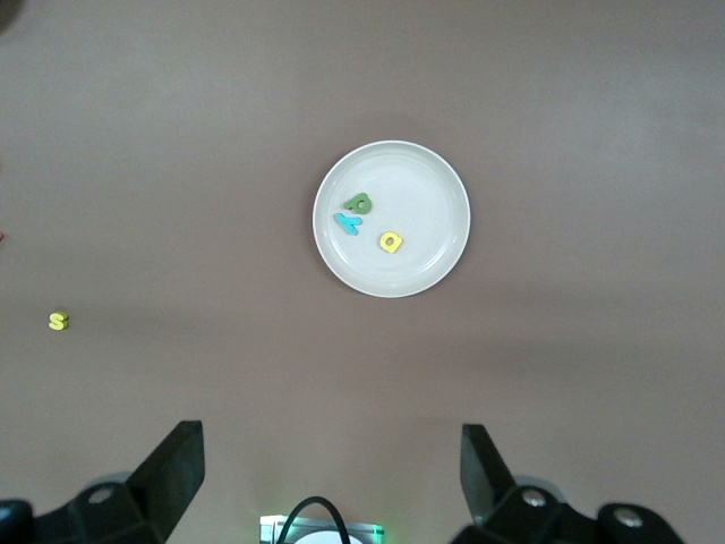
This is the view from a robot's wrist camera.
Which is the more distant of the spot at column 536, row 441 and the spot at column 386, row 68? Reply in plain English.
The farther one is the spot at column 536, row 441.
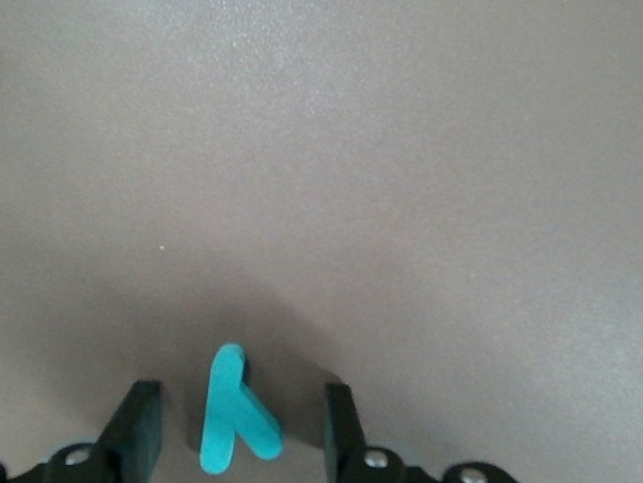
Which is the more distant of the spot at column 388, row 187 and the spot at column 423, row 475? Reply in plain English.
The farther one is the spot at column 388, row 187.
